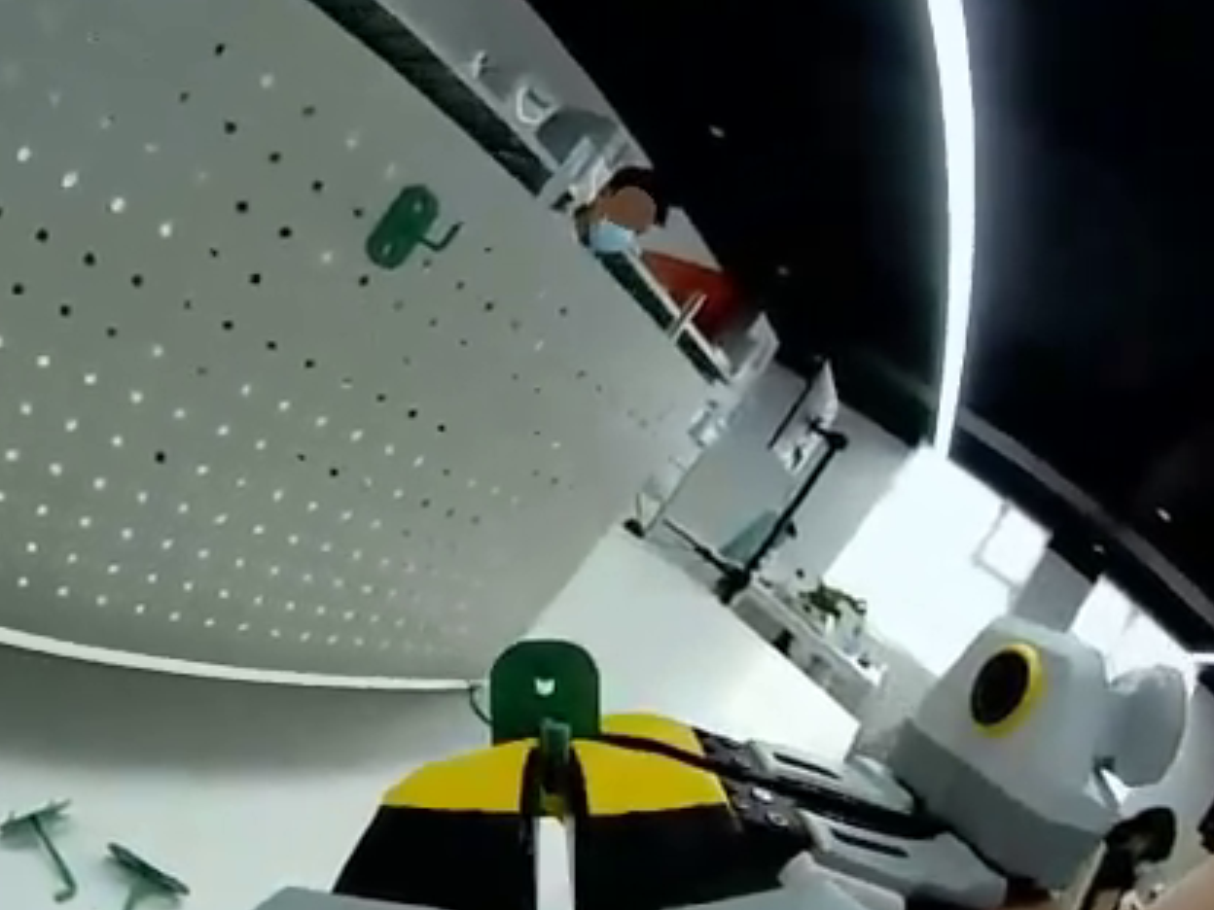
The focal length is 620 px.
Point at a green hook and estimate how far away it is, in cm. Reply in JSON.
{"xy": [547, 686], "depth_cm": 13.3}
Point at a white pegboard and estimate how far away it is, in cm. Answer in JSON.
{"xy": [103, 290], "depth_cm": 21.0}
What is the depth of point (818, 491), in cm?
507.8
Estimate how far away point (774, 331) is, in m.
5.078
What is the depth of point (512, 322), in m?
0.367
